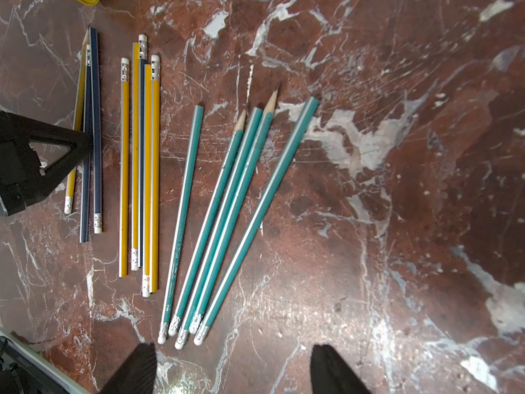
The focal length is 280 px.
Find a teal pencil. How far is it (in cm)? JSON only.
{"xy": [310, 105], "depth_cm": 16.5}
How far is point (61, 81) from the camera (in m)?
0.311
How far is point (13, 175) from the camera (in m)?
0.196
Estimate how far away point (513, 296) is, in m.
0.128
